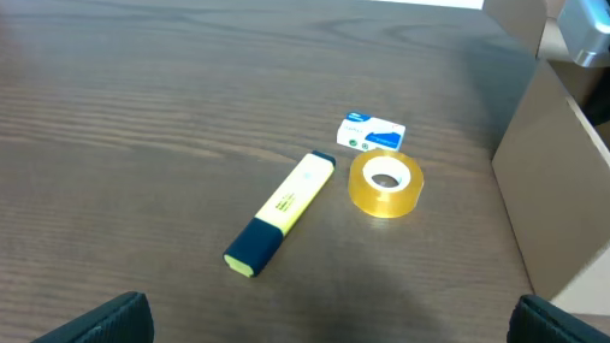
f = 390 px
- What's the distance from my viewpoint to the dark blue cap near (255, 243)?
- 25.0 centimeters
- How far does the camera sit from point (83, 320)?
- 7.9 centimeters
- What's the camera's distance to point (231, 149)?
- 33.3 centimeters
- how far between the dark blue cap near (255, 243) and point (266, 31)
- 32.1 centimeters
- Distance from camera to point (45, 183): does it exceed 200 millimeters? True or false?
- true
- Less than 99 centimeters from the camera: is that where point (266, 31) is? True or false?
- true
